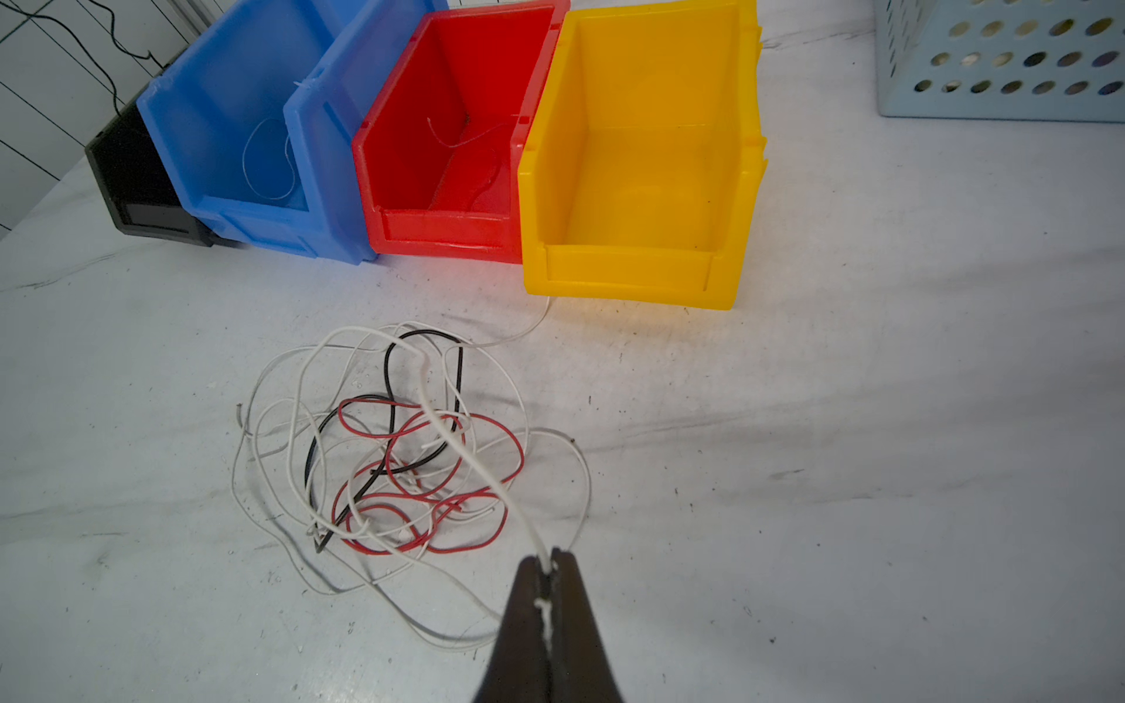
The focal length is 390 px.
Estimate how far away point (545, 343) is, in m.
0.258
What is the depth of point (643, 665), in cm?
17.9
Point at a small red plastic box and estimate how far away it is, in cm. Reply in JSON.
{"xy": [439, 140], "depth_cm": 33.3}
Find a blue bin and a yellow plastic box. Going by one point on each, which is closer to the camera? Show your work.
Blue bin: pixel (279, 79), depth ≈ 34.5 cm
Yellow plastic box: pixel (642, 167), depth ≈ 30.3 cm
Comparison: 30.3 < 34.5
Closer to the camera: yellow plastic box
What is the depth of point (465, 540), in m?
0.216
